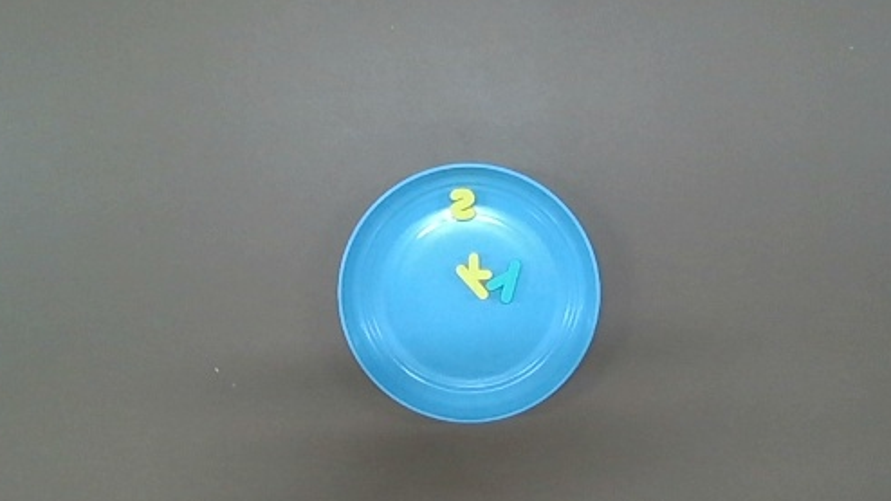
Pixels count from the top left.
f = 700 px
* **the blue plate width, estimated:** 7.8 inches
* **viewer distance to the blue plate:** 21.5 inches
